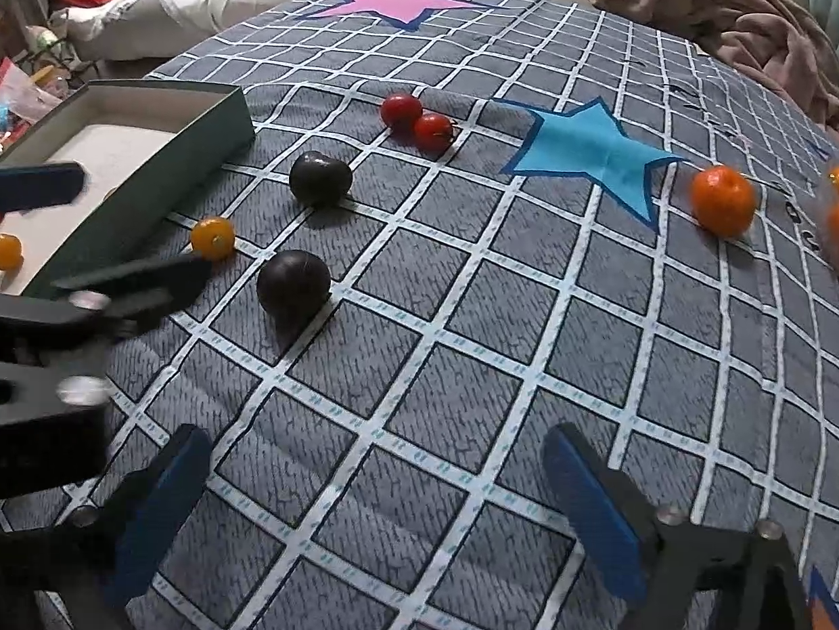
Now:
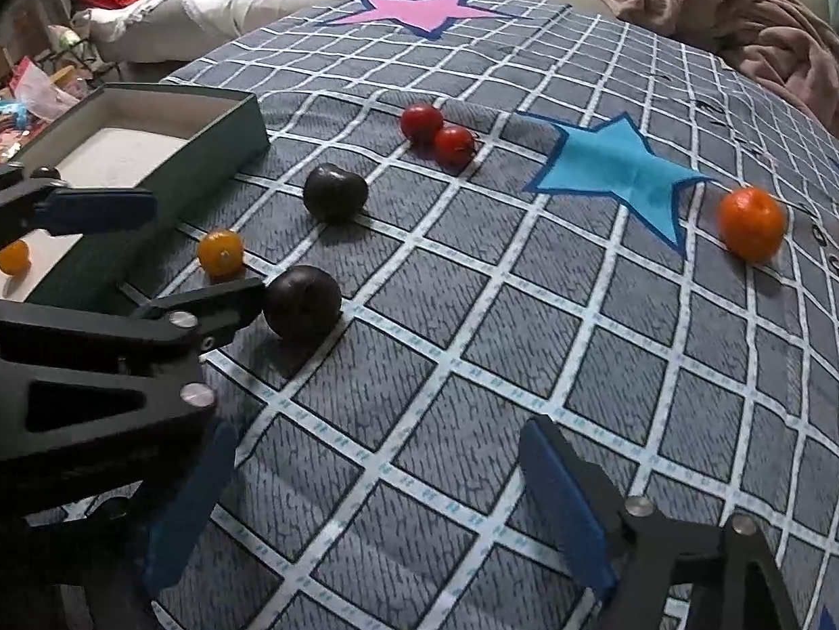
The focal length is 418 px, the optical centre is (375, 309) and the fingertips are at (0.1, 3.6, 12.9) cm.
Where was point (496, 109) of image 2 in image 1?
[473, 97]
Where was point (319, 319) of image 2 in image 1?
[308, 299]
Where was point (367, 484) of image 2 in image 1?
[361, 448]
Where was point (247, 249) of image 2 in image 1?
[238, 235]
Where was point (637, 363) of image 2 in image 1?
[613, 331]
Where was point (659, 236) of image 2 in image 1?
[632, 213]
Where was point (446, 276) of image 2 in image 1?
[428, 253]
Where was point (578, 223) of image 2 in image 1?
[553, 202]
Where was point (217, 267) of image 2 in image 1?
[210, 252]
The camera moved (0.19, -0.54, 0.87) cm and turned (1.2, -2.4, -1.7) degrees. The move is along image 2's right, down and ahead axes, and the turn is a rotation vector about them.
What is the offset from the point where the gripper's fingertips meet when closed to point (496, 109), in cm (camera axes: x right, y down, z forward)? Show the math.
In image 1: (473, 97)
Lens distortion: too large to triangulate
Estimated depth ≈ 22.9 cm
Right of the camera ≈ 7.5 cm
Down from the camera ≈ -12.4 cm
From the fingertips = (right, down, depth) - fingertips = (7.5, -12.4, 22.9) - (0.1, 3.6, 12.9) = (7.4, -16.0, 10.0) cm
Between the fingers? no
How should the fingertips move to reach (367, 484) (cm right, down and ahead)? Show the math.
In image 1: (361, 448)
Lens distortion: too large to triangulate
Estimated depth ≈ 11.6 cm
Right of the camera ≈ -0.3 cm
Down from the camera ≈ 5.1 cm
From the fingertips = (right, down, depth) - fingertips = (-0.3, 5.1, 11.6) - (0.1, 3.6, 12.9) = (-0.4, 1.5, -1.3) cm
Between the fingers? maybe
